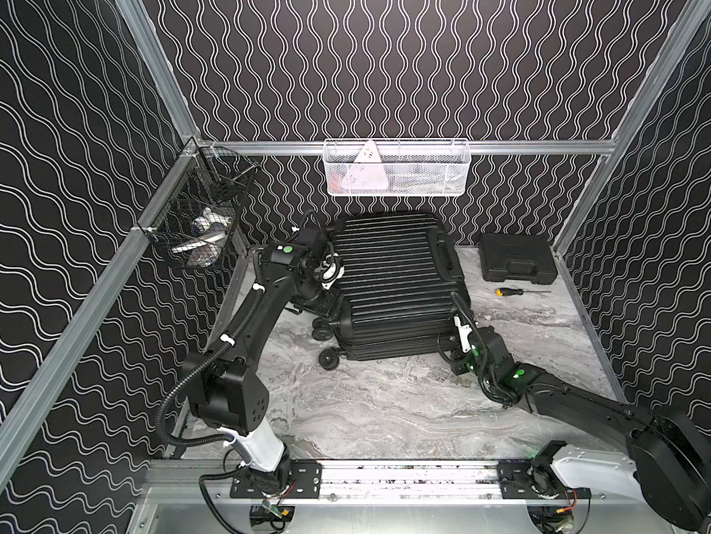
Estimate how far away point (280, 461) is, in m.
0.657
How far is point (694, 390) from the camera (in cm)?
70.3
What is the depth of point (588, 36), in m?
0.765
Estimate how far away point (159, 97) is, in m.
0.819
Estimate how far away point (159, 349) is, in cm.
80.8
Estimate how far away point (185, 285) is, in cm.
91.1
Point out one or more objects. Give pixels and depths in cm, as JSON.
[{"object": "yellow black handled screwdriver", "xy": [500, 291], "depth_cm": 107.9}, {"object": "black wire mesh basket", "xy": [194, 223], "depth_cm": 85.6}, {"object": "black plastic tool case", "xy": [524, 257], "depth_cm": 112.6}]
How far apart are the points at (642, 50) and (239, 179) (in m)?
1.062
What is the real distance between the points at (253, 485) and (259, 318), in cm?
48.7
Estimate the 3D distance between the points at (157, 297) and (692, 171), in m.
1.251
